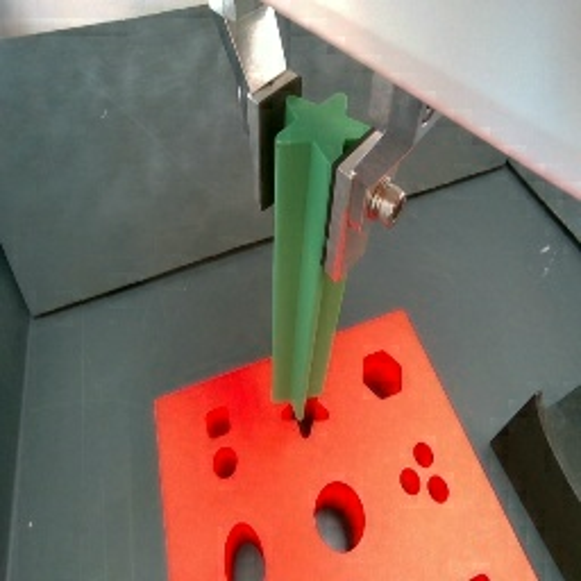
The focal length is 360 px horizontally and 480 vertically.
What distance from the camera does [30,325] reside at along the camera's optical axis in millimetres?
379

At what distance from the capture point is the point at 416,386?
0.30 meters

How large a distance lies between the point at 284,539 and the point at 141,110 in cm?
34.6

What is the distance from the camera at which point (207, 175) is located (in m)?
0.41

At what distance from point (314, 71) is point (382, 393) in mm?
291

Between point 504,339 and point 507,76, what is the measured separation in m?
0.38

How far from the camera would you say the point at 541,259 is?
0.43 metres

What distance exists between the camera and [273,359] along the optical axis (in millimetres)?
190

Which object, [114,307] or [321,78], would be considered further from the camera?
[321,78]

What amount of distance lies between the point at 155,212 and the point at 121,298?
0.271ft

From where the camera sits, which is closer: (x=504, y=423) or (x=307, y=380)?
(x=307, y=380)

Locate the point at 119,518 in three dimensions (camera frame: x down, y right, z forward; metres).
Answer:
(0.140, -0.136, 0.291)

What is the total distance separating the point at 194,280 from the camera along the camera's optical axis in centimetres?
41.2

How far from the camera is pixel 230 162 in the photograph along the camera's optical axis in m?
0.41

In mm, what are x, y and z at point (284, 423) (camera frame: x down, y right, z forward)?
(77, 1, 281)

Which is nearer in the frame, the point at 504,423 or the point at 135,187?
the point at 504,423

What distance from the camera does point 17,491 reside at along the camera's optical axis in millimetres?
300

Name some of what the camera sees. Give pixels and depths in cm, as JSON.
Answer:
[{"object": "red block", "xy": [486, 534], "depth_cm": 24.4}]
